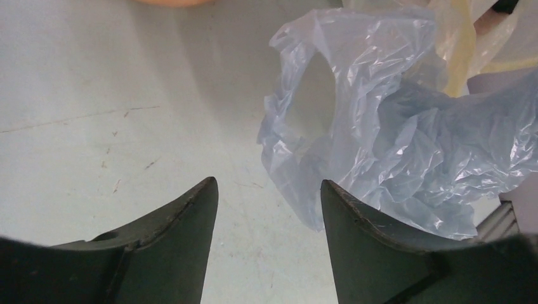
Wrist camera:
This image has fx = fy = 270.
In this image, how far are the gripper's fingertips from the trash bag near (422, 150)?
0.123 metres
